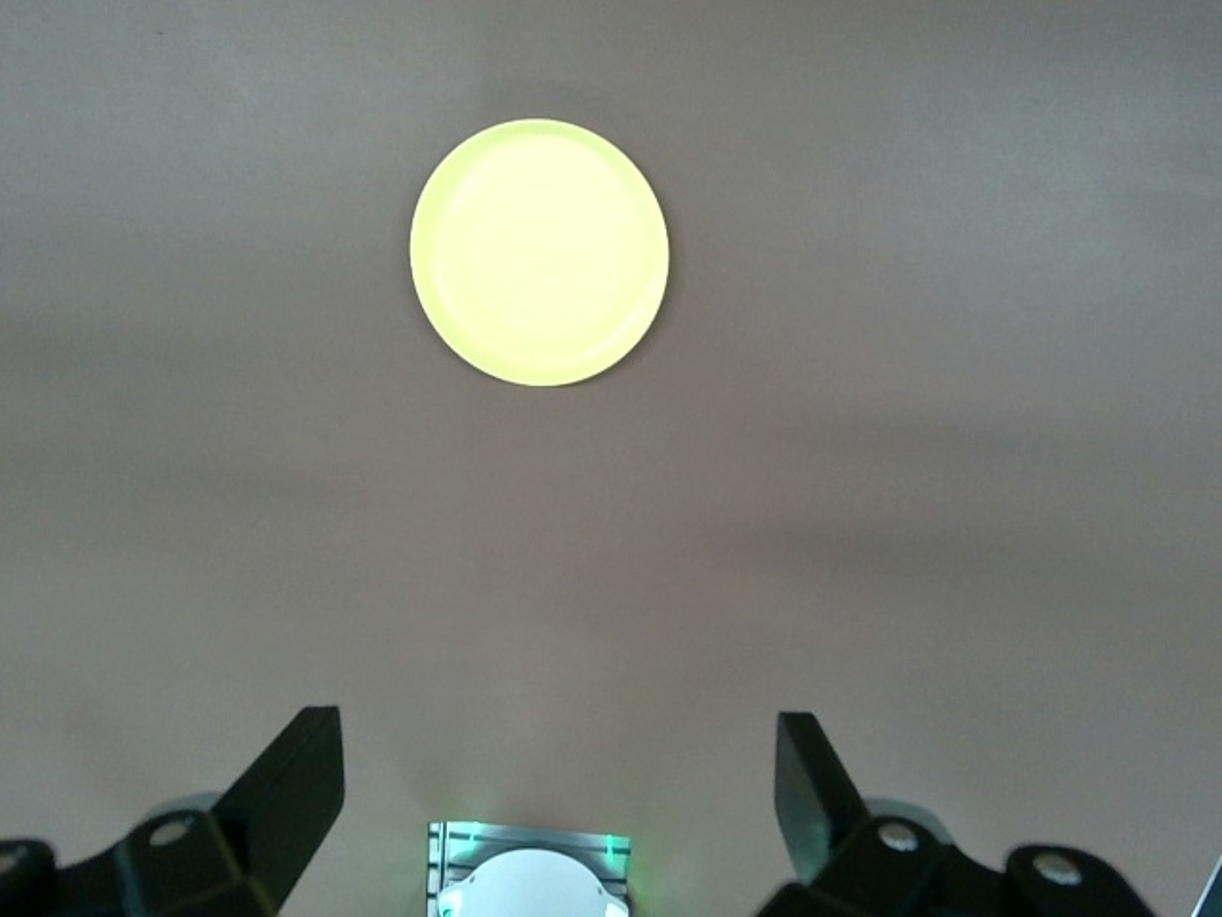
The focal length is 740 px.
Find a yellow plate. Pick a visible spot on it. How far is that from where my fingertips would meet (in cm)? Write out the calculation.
Where the fingertips would meet: pixel (567, 730), depth ≈ 16.4 cm
Yellow plate: pixel (539, 255), depth ≈ 54.1 cm
Ahead = object depth − fingertip depth = 54.1 − 16.4 = 37.7 cm
Right of the fingertips ≈ -4.5 cm
Down from the fingertips ≈ -21.1 cm
Total distance = √(ahead² + right² + down²) = √(37.7² + (-4.5)² + (-21.1)²) = 43.4 cm
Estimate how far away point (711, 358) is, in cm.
56.6
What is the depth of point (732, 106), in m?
0.513
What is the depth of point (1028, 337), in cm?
56.0
